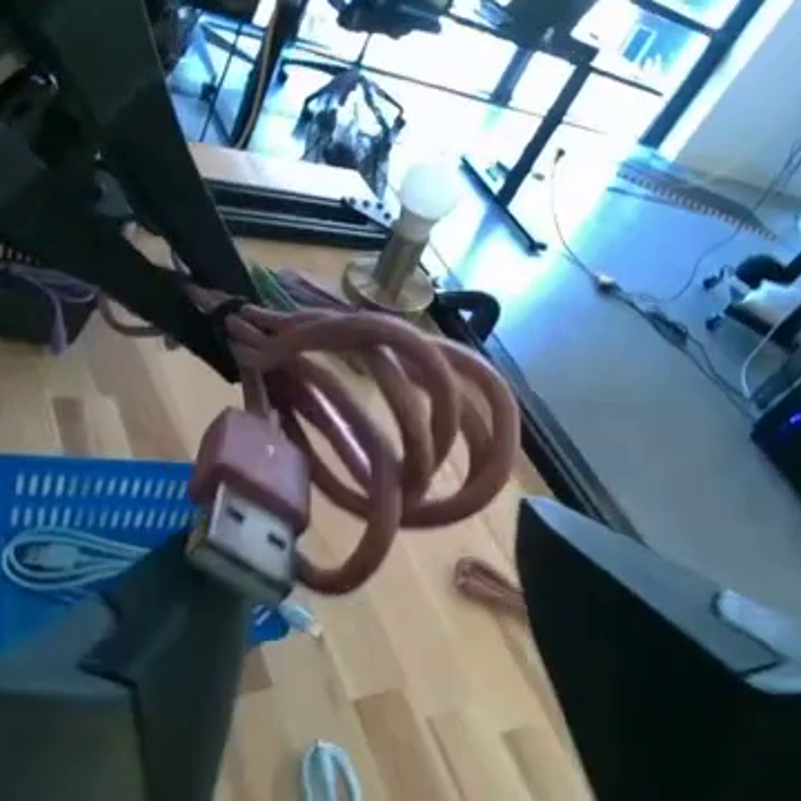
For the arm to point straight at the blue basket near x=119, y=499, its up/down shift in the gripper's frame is 14.9 cm down.
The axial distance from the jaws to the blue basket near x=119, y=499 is 28.5 cm.
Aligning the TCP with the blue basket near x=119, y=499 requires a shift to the left.
